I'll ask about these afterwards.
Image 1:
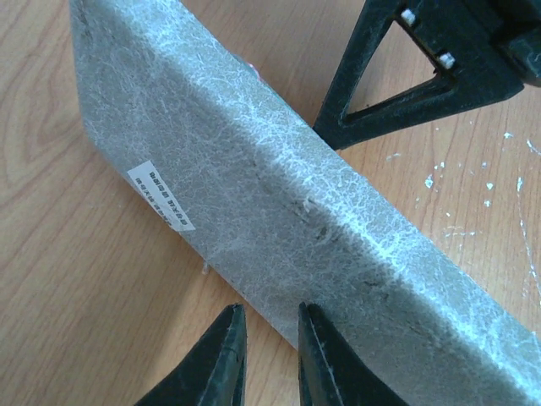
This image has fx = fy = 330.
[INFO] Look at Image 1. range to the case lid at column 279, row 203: 80 mm
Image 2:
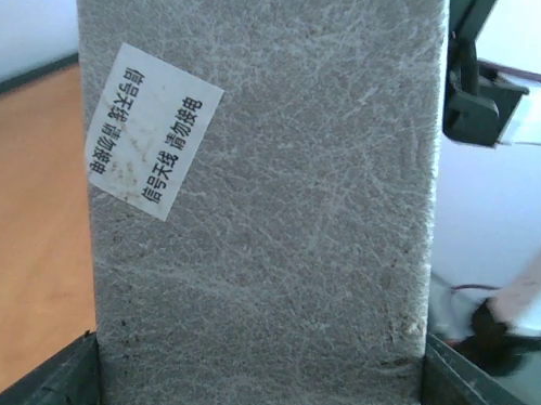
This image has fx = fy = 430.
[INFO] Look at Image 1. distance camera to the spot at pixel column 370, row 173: 181 mm
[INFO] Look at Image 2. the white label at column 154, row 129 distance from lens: 71 mm
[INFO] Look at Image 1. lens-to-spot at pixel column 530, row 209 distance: 203 mm
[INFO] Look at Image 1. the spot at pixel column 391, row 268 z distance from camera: 73 mm
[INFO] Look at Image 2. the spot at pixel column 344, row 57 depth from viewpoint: 69 mm
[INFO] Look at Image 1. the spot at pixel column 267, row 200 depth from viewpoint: 82 mm
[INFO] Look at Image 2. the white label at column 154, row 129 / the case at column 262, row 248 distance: 27 mm
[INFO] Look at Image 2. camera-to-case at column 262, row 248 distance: 73 mm
